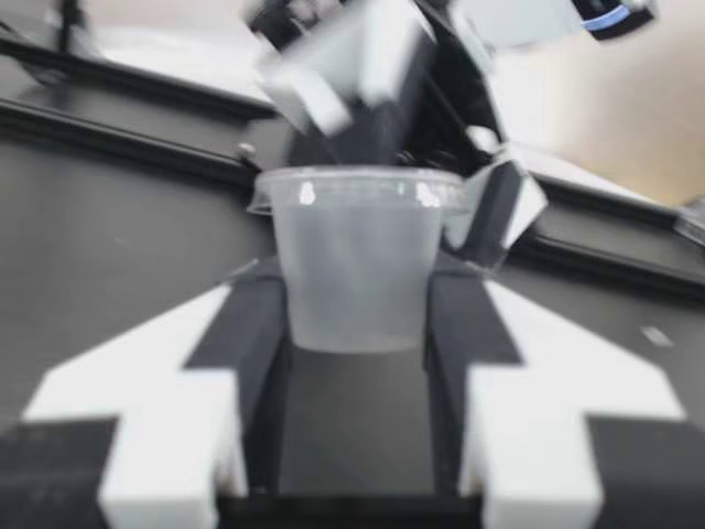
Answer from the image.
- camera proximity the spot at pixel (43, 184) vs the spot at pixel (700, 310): The spot at pixel (43, 184)
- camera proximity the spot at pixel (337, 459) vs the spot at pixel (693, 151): The spot at pixel (337, 459)
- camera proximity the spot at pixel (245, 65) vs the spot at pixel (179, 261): The spot at pixel (179, 261)
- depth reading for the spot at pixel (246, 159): 590 mm
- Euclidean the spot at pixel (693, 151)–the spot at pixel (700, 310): 286 mm
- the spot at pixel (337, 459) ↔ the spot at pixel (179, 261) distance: 196 mm
